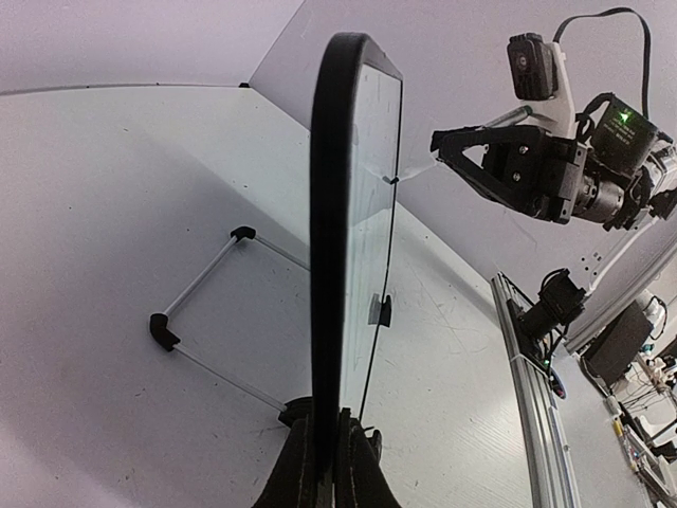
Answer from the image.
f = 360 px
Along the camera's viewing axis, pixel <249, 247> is 33.3 cm out.
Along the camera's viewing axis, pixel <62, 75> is 32.7 cm out.
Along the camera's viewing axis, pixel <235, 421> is 19.5 cm out.
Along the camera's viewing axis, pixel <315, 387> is 7.3 cm out.
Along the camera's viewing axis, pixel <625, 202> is 26.3 cm out.
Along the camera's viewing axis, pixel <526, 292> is 76.9 cm out.
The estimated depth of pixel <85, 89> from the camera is 34.5 cm.
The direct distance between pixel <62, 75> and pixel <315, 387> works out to 48.2 cm.
